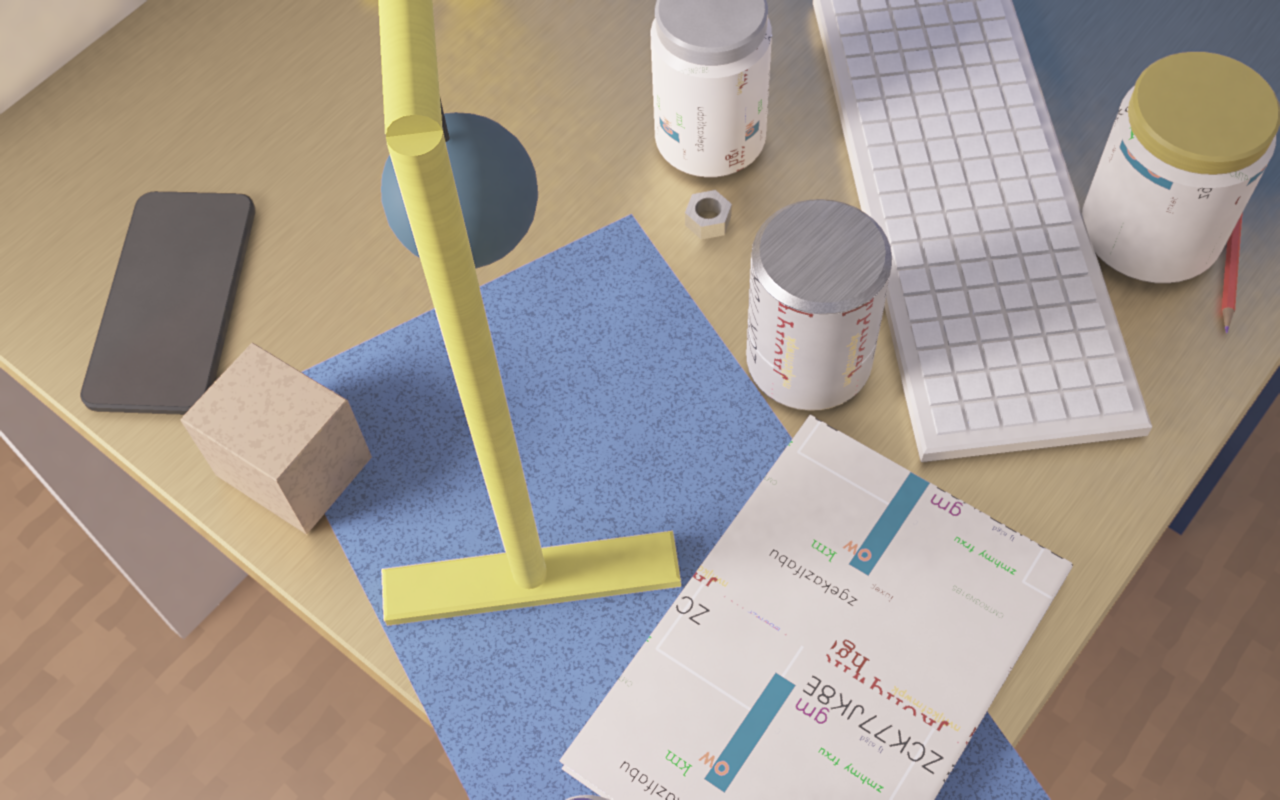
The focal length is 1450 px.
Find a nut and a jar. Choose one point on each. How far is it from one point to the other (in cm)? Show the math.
Nut: pixel (708, 204), depth ≈ 90.9 cm
Jar: pixel (1180, 165), depth ≈ 78.5 cm
Difference across the image ≈ 25.0 cm
Depth difference = 90.9 - 78.5 = 12.4 cm
Straight-line distance = √(difference across the image² + depth difference²) = √(25.0² + 12.4²) = 27.9 cm
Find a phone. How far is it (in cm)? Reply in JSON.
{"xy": [169, 303], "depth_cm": 88.5}
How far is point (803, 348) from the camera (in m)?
0.779
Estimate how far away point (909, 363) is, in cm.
83.7
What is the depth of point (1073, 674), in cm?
149.6
